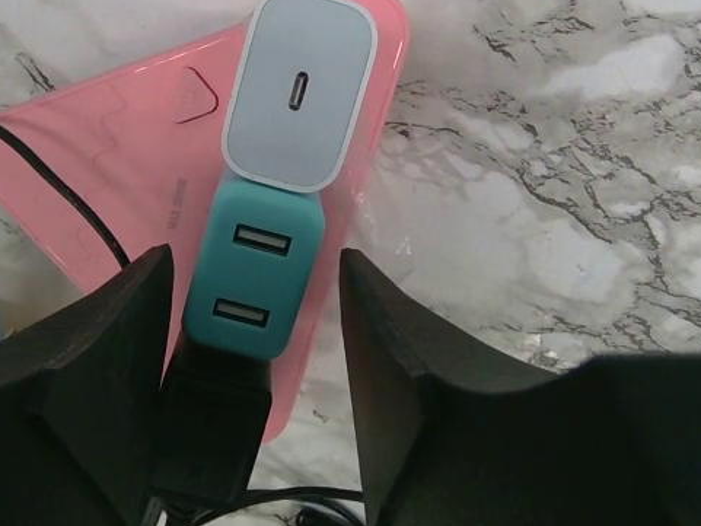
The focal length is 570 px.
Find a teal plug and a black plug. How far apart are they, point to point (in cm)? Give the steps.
Teal plug: at (263, 239), depth ~ 12.8 cm
Black plug: at (213, 392), depth ~ 13.1 cm
Offset in the image plane ~ 3.7 cm
Depth offset = 13.1 - 12.8 = 0.3 cm
Total distance = sqrt(offset in the image plane**2 + depth offset**2) = sqrt(3.7**2 + 0.3**2) = 3.7 cm
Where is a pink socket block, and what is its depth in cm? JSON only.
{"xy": [133, 134], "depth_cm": 16.4}
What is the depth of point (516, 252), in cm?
19.3
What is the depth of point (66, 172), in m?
0.165
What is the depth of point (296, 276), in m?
0.128
